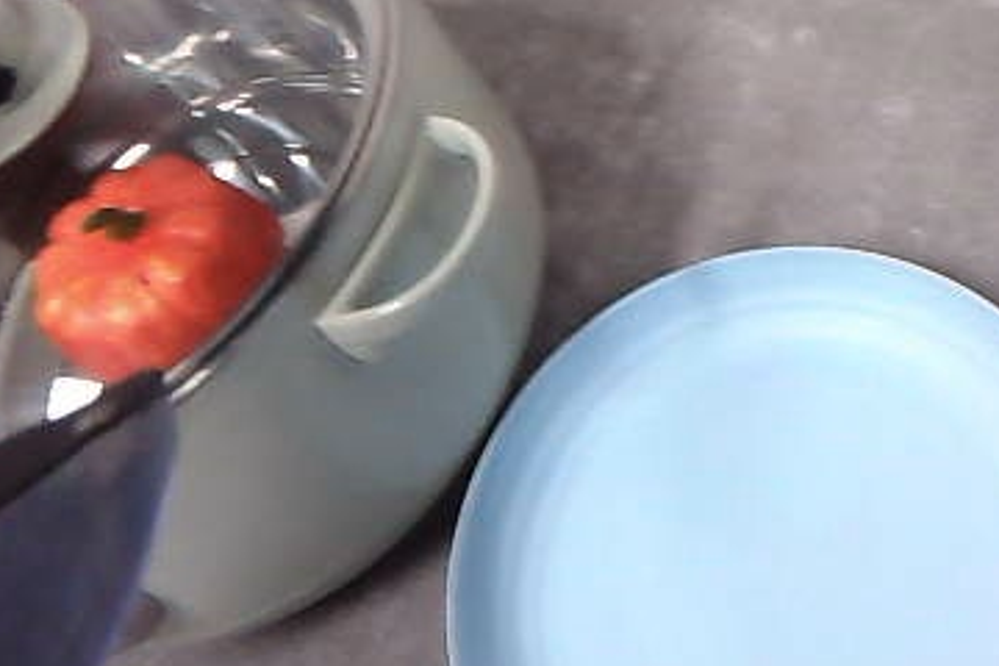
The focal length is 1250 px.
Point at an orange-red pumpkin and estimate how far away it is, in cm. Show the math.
Position in the image: (154, 265)
Opposite edges: (58, 351), (225, 185)
Apparent size = √((225 - 58)² + (351 - 185)²) = 235 px
Real size ≈ 7.3 cm
Distance = focal length · real size / apparent size = 1250 · 7.3 / 235 = 38.8 cm
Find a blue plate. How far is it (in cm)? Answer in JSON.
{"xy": [789, 542], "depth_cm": 38.3}
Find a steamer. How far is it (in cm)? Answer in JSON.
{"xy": [359, 400], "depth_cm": 36.1}
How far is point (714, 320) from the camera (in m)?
0.424
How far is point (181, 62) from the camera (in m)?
0.487
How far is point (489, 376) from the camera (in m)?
0.404
